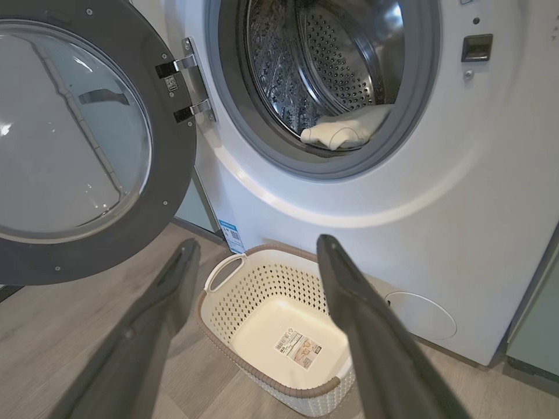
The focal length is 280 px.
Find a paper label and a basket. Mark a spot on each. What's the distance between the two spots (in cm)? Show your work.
Paper label: pixel (297, 347), depth ≈ 52.7 cm
Basket: pixel (264, 319), depth ≈ 59.4 cm
Difference in the image plane ≈ 6.7 cm
Depth difference = 59.4 - 52.7 = 6.7 cm
Total distance = √(difference in the image plane² + depth difference²) = √(6.7² + 6.7²) = 9.5 cm
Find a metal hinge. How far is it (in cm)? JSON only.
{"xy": [186, 64], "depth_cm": 43.6}
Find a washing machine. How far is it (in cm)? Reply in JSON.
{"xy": [64, 105], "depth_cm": 37.1}
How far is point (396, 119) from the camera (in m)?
0.302
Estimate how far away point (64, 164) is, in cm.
39.2
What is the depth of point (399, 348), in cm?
6.2
